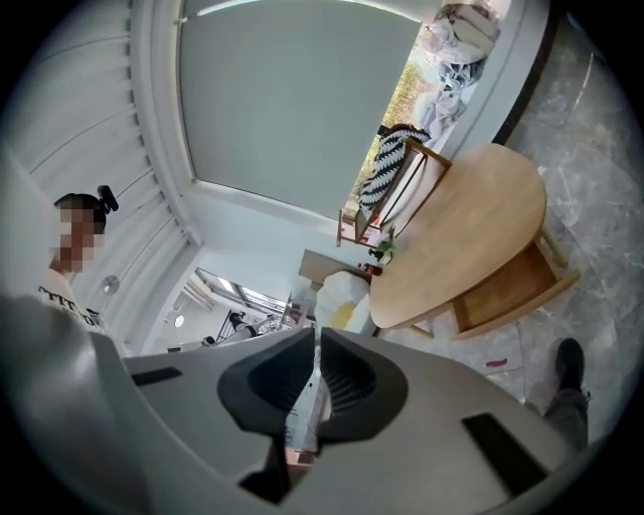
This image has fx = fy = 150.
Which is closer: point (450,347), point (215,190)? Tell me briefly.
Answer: Point (450,347) is closer to the camera.
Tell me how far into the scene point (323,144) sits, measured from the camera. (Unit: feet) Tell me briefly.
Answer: About 3.3 ft from the camera.
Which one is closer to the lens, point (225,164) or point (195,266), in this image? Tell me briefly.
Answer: Point (225,164), by the look of it.
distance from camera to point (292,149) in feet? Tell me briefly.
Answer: Approximately 3.5 ft.
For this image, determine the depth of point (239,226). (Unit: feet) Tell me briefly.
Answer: Point (239,226) sits about 5.4 ft away.
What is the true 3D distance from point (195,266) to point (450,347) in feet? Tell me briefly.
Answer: Around 10.3 ft, point to point.
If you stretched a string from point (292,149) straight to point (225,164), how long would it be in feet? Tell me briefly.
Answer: Somewhere around 2.4 ft.
